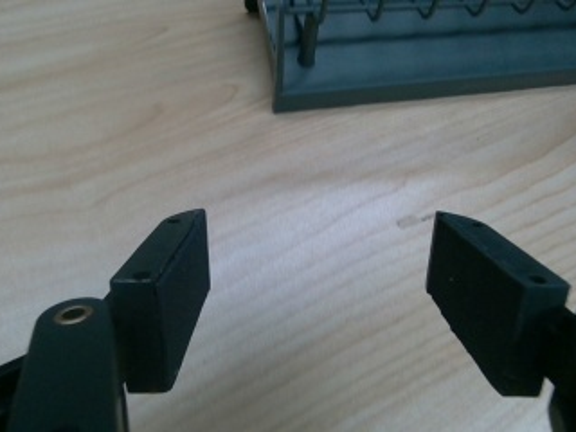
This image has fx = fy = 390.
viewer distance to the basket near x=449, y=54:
8.7 in
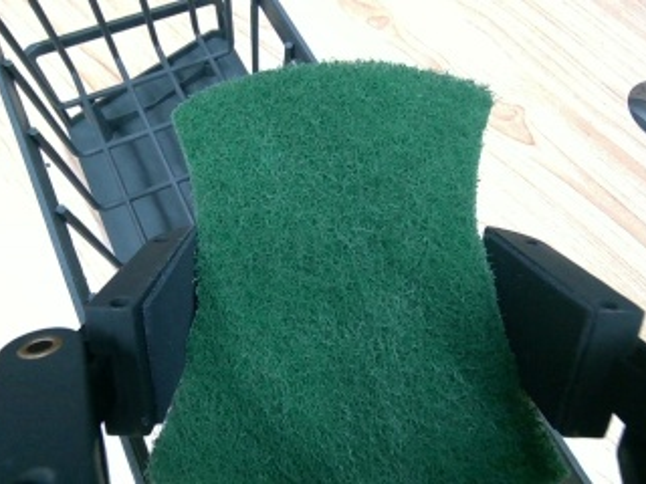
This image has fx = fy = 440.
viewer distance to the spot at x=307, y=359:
3.1 in
